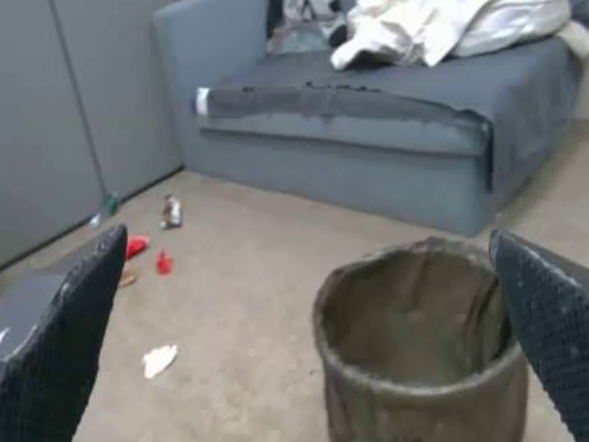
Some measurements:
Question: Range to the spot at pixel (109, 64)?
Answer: Approximately 1.85 m.

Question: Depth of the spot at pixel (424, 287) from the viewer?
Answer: Somewhere near 0.66 m.

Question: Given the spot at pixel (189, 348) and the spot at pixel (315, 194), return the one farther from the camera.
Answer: The spot at pixel (315, 194) is the farther one.

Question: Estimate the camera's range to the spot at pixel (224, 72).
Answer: Its depth is about 2.00 m.

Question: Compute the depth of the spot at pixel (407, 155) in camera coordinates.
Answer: 1.23 m, roughly.

